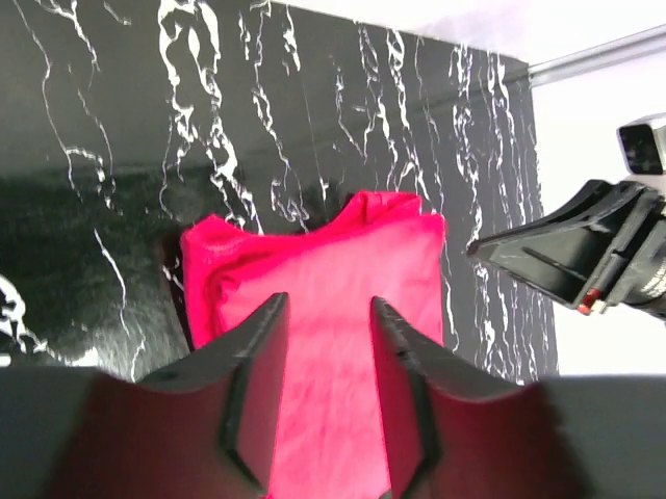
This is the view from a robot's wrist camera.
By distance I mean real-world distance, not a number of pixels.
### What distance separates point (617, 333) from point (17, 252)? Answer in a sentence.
The direct distance between point (617, 333) and point (17, 252) works out to 82.9 centimetres.

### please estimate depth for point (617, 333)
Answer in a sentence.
From the lens, point (617, 333) is about 69.6 centimetres away.

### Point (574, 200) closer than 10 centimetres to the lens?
No.

